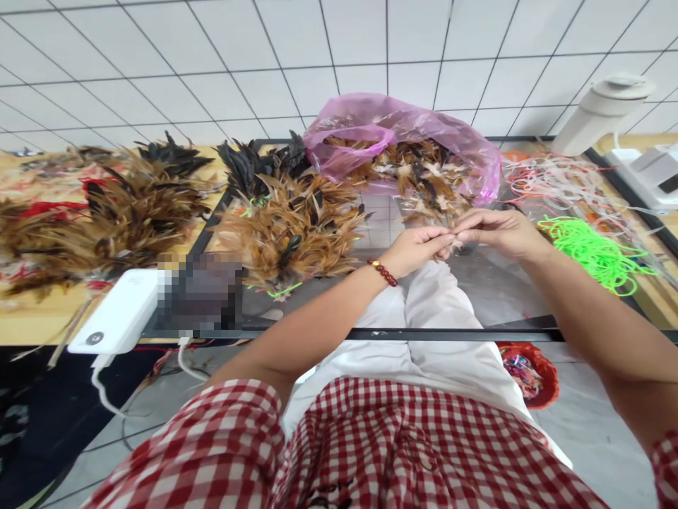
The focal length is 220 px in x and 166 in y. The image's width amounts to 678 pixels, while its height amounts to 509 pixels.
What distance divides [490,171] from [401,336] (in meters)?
0.410

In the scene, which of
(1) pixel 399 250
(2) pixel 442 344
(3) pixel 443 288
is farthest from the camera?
(3) pixel 443 288

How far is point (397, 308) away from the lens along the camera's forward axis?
20.76 inches

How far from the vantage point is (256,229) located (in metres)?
0.386

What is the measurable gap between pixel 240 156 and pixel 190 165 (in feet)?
0.539

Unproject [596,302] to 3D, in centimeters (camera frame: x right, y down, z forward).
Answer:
(27.9, 7.0, 19.4)

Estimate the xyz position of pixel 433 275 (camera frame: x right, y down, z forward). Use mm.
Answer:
(239, 71, 529)

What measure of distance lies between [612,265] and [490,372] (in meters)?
0.299

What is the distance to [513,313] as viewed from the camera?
91.2 cm

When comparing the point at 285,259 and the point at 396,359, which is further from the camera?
the point at 396,359

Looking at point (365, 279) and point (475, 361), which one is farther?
point (475, 361)

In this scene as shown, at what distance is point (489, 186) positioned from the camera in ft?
1.193

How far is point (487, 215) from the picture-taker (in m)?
0.244

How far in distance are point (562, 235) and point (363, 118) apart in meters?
0.448

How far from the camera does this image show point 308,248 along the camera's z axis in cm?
34.4

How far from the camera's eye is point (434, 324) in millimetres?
444

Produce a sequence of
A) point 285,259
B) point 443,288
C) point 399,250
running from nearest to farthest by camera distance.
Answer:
point 399,250, point 285,259, point 443,288

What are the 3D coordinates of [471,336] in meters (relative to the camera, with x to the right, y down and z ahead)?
(0.172, 0.143, 0.263)

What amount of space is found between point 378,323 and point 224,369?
0.328m

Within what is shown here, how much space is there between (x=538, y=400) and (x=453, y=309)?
0.632m

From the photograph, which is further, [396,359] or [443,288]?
[443,288]

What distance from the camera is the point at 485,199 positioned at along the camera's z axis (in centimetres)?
36.6

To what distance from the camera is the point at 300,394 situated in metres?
0.418
